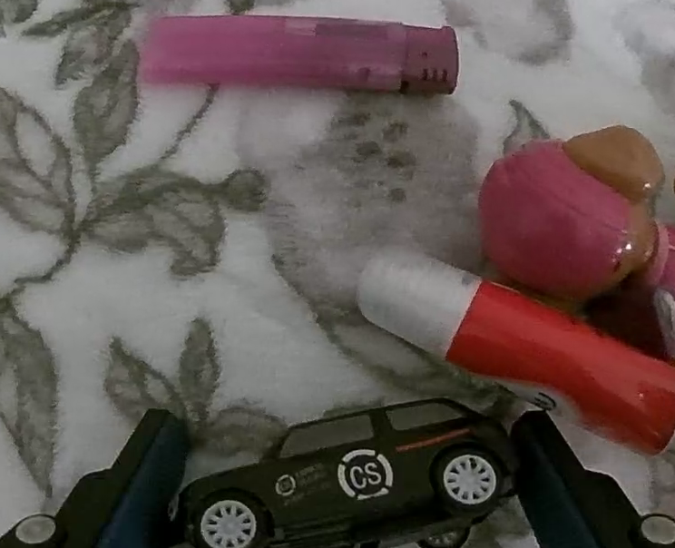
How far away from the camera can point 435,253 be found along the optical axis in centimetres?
13.2

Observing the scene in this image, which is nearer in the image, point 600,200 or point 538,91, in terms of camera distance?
point 600,200

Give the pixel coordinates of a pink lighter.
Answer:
(297,55)

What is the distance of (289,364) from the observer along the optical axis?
12.5 cm

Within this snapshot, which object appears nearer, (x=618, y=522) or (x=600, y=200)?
(x=618, y=522)

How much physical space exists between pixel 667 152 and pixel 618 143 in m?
0.059

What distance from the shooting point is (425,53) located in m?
0.133

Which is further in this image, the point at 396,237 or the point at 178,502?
the point at 396,237

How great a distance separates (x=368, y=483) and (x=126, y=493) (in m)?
0.042

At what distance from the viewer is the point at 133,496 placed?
0.087 meters

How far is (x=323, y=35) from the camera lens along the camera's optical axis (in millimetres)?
131

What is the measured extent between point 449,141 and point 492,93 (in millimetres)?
20

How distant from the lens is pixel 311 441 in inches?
4.09

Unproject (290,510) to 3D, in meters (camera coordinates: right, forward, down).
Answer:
(-0.008, 0.091, 0.041)

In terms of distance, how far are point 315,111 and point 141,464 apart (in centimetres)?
9.2

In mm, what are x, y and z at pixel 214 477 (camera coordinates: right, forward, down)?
(-22, 95, 37)

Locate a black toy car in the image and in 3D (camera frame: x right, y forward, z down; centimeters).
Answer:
(342, 487), at (0.1, 9.4, 3.8)

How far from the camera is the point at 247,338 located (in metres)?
0.125

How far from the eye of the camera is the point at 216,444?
0.120m
